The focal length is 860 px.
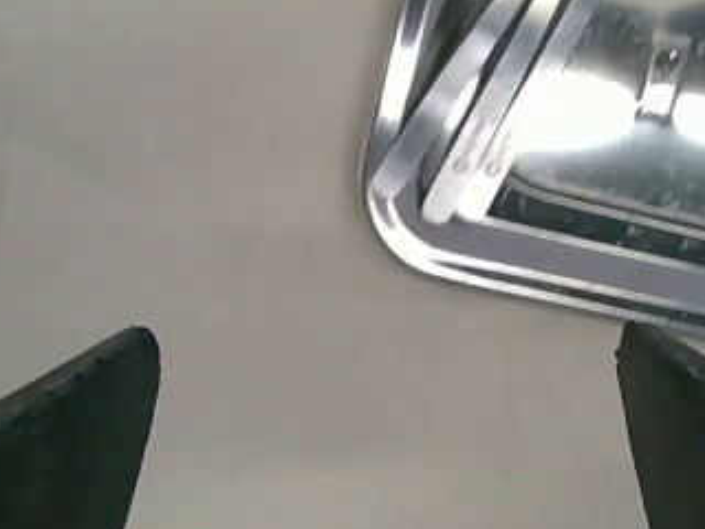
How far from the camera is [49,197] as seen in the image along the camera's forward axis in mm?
269

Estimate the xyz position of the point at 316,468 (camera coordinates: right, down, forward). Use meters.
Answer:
(-0.011, 0.066, 0.289)

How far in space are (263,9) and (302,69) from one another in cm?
2.2

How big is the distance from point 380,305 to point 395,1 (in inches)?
3.82

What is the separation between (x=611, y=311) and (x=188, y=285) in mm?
139

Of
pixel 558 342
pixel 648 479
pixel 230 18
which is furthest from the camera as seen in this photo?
pixel 558 342

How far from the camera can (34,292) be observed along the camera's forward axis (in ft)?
0.896

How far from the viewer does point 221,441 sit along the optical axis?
285mm

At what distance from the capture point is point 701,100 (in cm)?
27.7

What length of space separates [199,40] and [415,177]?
7.9 cm

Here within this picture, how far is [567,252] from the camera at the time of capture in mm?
282

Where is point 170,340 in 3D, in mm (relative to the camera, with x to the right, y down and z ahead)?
(-56, 23, 278)

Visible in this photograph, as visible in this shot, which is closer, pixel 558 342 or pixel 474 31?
pixel 474 31

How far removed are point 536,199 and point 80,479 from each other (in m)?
0.191

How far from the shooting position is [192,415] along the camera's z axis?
0.929ft

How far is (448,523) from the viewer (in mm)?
297

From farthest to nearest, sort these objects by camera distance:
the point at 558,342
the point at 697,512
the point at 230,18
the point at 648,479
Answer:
the point at 558,342 > the point at 230,18 > the point at 648,479 > the point at 697,512

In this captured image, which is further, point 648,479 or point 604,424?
point 604,424

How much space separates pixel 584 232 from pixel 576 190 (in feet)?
0.047

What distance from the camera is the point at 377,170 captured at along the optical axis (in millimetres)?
273

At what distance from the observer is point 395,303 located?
0.923 feet

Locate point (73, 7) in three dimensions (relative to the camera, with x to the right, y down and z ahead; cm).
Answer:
(-8.3, -7.7, 26.0)
